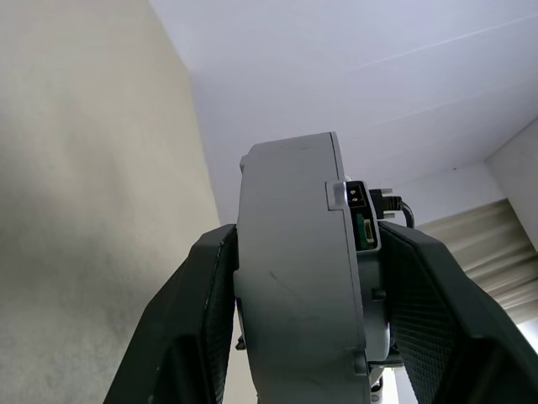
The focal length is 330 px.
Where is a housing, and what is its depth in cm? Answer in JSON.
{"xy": [294, 277], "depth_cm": 7.8}
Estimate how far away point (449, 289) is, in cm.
6.3
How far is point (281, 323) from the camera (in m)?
0.076
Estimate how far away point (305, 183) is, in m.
0.093
